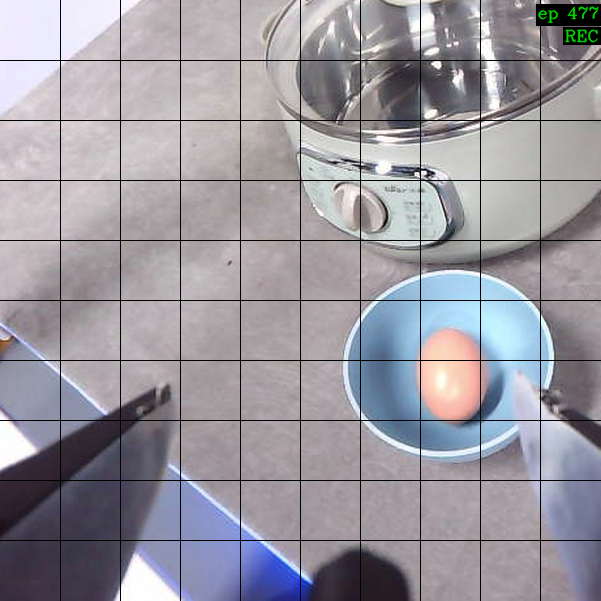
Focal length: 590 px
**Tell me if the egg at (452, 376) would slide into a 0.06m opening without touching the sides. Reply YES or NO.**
YES.

